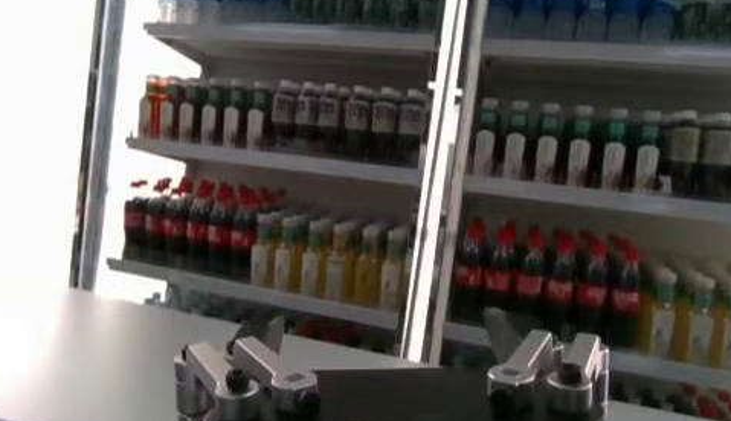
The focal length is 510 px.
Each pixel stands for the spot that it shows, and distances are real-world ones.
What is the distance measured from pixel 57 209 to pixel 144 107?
1.213 m

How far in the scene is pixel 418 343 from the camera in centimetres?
112.0

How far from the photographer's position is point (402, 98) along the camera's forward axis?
1302 millimetres

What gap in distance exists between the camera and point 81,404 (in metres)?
0.502

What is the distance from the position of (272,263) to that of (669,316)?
0.952 m

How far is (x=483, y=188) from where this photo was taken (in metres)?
1.188

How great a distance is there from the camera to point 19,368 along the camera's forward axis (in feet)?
1.847

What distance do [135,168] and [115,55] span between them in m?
0.504

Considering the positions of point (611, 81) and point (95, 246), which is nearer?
point (611, 81)

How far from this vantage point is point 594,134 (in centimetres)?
117.2

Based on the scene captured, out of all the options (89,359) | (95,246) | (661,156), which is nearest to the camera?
(89,359)

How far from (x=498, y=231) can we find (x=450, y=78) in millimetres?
383

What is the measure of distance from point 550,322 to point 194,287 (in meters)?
0.921

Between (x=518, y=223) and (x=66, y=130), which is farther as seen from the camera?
(x=66, y=130)

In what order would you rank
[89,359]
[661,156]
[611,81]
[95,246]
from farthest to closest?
[95,246] > [611,81] > [661,156] > [89,359]

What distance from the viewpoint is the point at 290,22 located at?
1409mm

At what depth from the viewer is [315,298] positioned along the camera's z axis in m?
1.302

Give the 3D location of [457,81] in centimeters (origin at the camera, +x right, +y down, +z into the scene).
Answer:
(20.8, -29.3, 115.2)

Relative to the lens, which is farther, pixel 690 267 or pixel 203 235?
pixel 203 235

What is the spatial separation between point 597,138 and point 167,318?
3.247 feet

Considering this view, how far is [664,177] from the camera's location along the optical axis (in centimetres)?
113.5

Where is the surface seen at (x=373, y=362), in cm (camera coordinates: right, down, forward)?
(1.0, 21.0, 69.9)

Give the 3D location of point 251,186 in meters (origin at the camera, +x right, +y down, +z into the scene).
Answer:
(-0.384, -0.079, 1.708)
